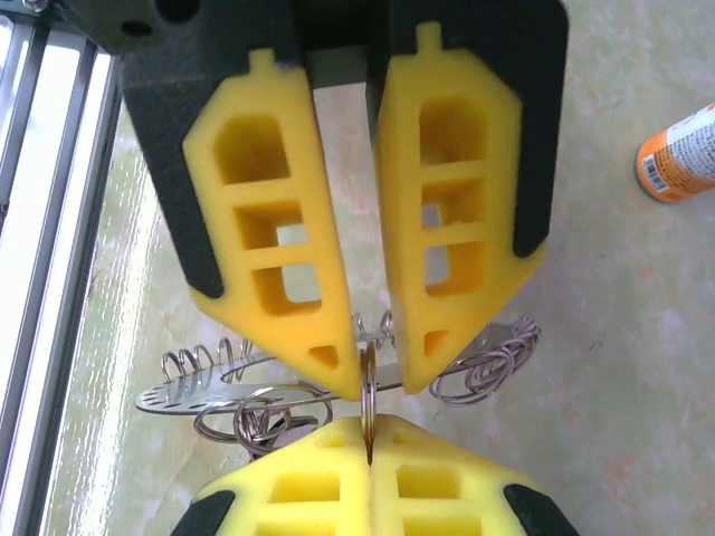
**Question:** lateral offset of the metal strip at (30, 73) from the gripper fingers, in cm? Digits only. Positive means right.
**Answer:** -20.8

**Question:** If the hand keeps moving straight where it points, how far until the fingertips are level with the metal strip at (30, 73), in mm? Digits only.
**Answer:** 226

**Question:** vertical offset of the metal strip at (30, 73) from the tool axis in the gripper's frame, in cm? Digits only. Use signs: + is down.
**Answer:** -7.0

